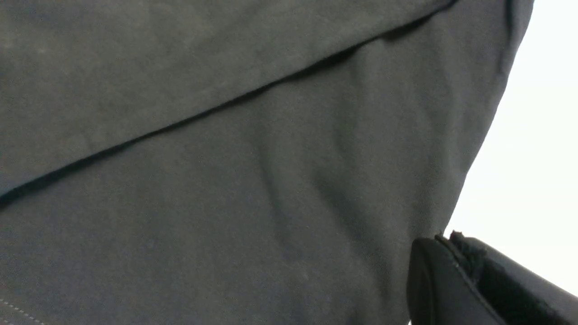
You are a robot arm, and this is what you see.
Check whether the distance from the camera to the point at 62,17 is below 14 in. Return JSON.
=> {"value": true}
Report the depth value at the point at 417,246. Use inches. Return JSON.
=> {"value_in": 4.4}
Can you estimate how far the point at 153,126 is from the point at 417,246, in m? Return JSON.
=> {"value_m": 0.140}
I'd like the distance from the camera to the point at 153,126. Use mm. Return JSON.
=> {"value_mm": 199}
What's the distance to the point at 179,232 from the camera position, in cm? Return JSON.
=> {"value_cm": 19.9}
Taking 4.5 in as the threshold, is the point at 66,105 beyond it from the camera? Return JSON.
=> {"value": true}
